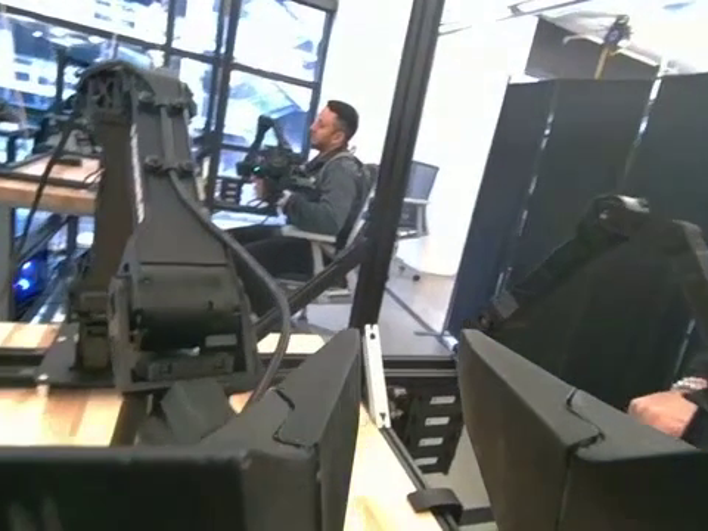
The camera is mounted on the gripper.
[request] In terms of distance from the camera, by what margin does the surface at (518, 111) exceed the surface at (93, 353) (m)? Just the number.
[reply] 2.13
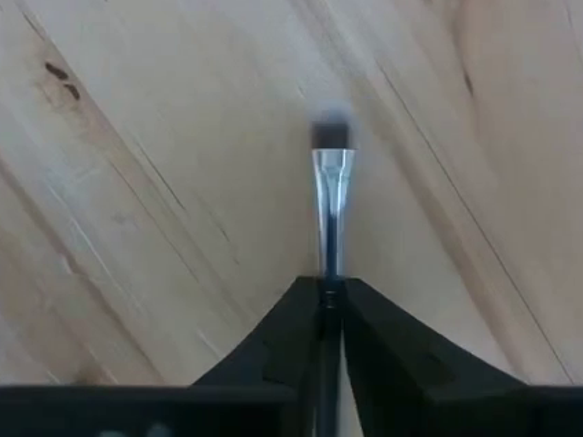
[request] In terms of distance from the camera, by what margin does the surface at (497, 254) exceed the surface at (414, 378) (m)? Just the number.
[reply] 0.05
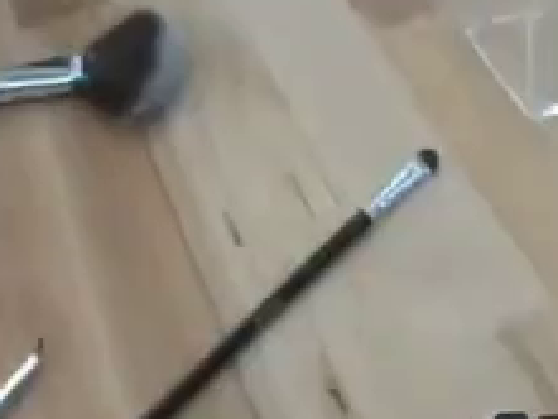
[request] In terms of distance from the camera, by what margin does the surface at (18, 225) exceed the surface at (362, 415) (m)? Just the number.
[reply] 0.08
